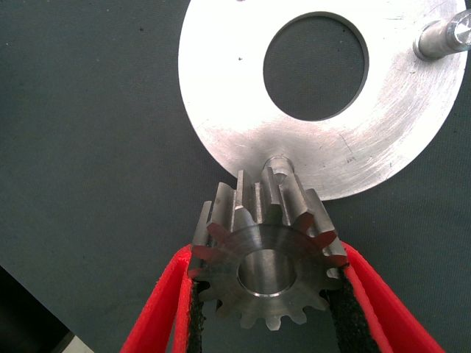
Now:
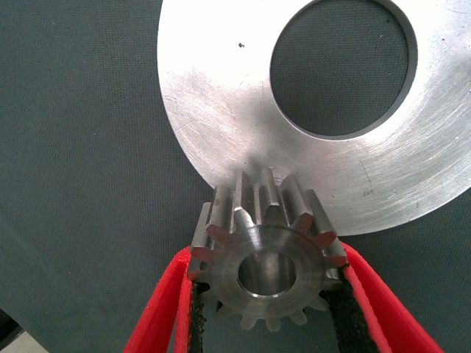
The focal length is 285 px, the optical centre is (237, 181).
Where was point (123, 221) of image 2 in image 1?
[156, 213]
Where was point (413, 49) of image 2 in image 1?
[365, 48]
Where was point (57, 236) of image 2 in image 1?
[100, 234]
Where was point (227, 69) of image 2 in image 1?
[231, 78]
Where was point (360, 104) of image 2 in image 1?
[334, 92]
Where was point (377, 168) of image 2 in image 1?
[354, 139]
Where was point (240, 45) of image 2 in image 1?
[239, 59]
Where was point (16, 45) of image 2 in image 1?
[70, 80]
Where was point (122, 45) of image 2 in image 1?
[150, 70]
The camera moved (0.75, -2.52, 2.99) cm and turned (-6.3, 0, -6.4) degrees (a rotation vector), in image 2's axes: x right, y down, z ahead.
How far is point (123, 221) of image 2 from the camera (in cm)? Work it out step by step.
In image 1: (156, 213)
Lens distortion: small
Without the rotation = (156, 213) rotated by (6.3, 0, 6.4) degrees = (155, 172)
Shift in y = 172 − 221 = -49 px
Pixels from centre = 172 − 181 = -9 px
Depth = (focal length × move down − pixels from centre × move ahead) ÷ shift = (285 × (-2.52) − (-9) × 2.99) ÷ (-49) = (-718.2 − (-26.91)) ÷ (-49) = -691.29 ÷ (-49) = 14.1 cm
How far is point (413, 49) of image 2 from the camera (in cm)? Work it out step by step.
In image 1: (365, 48)
Lens distortion: small
Without the rotation = (365, 48) rotated by (6.3, 0, 6.4) degrees = (389, 24)
Shift in y = 24 − 49 = -25 px
Pixels from centre = 24 − 181 = -157 px
Depth = (focal length × move down − pixels from centre × move ahead) ÷ shift = (285 × (-2.52) − (-157) × 2.99) ÷ (-25) = (-718.2 − (-469.43)) ÷ (-25) = -248.77 ÷ (-25) = 10.0 cm
